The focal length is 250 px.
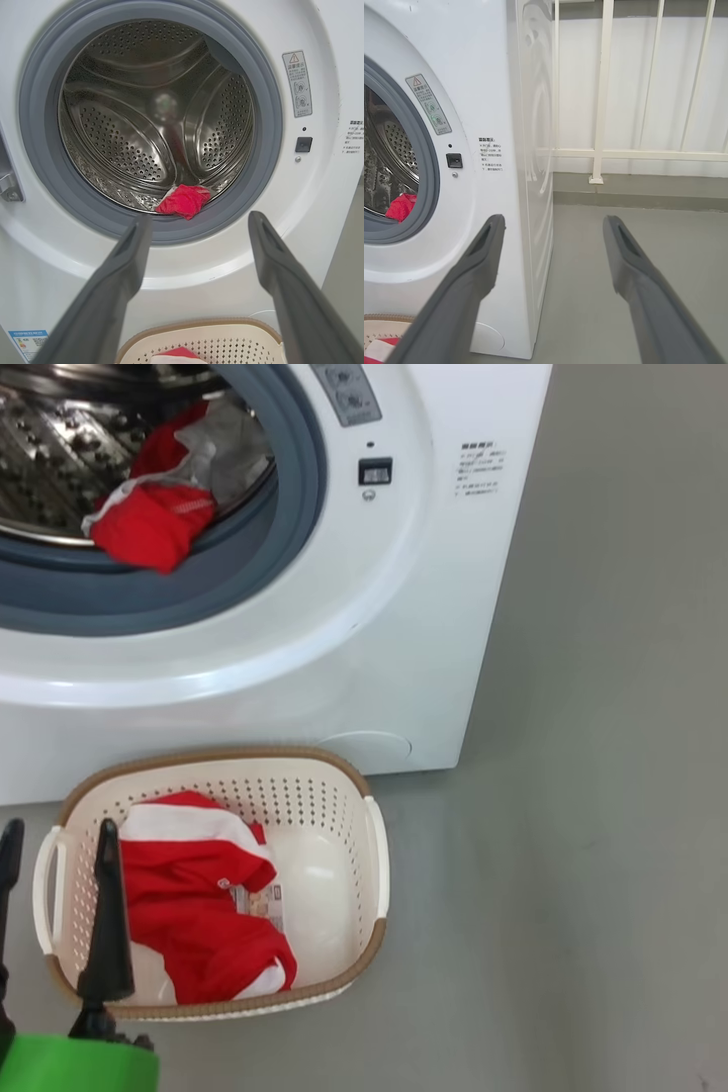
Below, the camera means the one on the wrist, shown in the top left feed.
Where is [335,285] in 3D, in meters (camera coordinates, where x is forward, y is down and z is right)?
(0.650, 0.298, 0.441)

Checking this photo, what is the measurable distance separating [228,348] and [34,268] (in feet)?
1.205

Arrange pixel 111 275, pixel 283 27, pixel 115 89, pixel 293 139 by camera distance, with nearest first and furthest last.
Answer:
pixel 111 275 → pixel 283 27 → pixel 293 139 → pixel 115 89

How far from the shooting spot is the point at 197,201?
0.424 metres

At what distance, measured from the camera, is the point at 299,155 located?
1.107 feet

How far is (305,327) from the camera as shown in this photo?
0.056 metres

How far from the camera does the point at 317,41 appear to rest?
0.272 m

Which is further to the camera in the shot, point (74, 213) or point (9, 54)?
point (74, 213)

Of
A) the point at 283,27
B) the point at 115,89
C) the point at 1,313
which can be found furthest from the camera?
the point at 115,89

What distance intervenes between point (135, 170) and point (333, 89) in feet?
1.767

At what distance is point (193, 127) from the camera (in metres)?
0.664

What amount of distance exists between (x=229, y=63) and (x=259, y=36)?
0.048m

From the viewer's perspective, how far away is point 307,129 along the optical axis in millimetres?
322

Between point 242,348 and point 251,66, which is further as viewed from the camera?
point 242,348

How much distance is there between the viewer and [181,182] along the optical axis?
729 millimetres

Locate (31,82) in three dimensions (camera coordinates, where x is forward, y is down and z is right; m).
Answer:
(0.290, -0.109, -0.163)

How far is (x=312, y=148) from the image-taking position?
1.092 feet

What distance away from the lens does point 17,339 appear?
446mm

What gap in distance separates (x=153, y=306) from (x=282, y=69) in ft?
1.356

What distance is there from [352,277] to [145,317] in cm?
62.2

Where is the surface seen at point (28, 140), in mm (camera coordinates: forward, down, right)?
(316, -50, -183)

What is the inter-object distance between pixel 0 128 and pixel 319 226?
1.487ft

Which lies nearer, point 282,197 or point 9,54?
point 9,54
